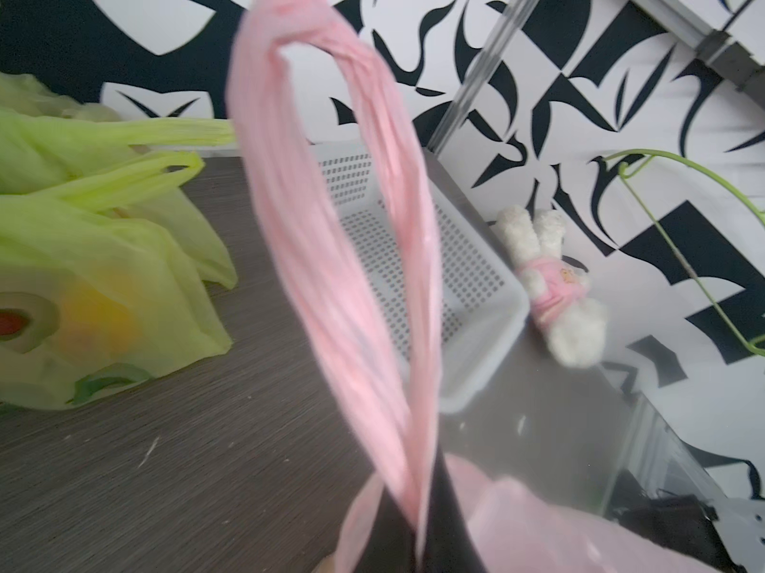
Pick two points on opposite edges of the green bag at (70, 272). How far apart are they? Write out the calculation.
Physical size ≈ 14.8 cm
Endpoints: (56, 186), (91, 399)
Apparent size = √((91 - 56)² + (399 - 186)²) = 216 px
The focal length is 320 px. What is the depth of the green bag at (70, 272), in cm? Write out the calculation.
Distance = focal length · physical size / apparent size = 320 · 14.8 / 216 = 21.9 cm
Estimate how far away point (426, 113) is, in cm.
77.1
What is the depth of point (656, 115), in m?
0.56
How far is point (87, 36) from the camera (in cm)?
33.3
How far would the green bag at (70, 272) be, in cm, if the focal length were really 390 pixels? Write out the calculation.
Distance = focal length · physical size / apparent size = 390 · 14.8 / 216 = 26.7 cm
